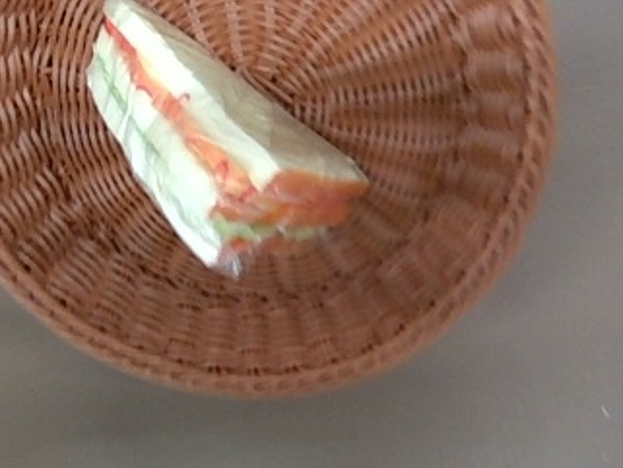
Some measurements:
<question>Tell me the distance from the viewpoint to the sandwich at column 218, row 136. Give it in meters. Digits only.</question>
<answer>0.301</answer>
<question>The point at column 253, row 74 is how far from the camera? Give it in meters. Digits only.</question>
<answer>0.387</answer>
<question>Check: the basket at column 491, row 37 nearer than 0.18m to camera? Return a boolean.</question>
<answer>false</answer>
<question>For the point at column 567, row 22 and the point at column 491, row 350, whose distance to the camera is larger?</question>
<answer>point at column 491, row 350</answer>
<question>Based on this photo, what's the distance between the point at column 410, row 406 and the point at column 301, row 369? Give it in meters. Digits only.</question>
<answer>0.107</answer>
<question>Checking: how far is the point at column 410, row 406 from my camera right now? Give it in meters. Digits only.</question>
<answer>0.472</answer>
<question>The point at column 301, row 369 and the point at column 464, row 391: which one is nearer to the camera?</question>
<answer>point at column 301, row 369</answer>
